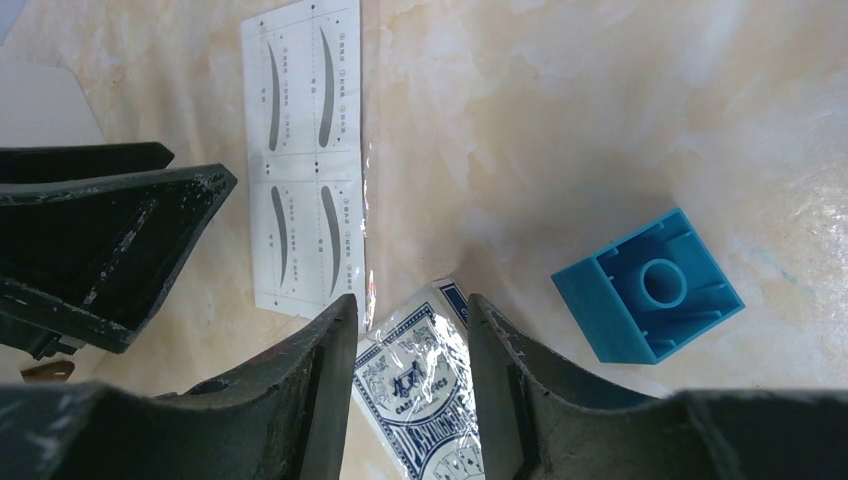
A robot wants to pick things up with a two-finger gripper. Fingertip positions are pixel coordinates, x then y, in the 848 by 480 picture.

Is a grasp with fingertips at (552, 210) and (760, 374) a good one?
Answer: Yes

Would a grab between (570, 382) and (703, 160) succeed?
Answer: Yes

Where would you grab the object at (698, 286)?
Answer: [[592, 209], [690, 369]]

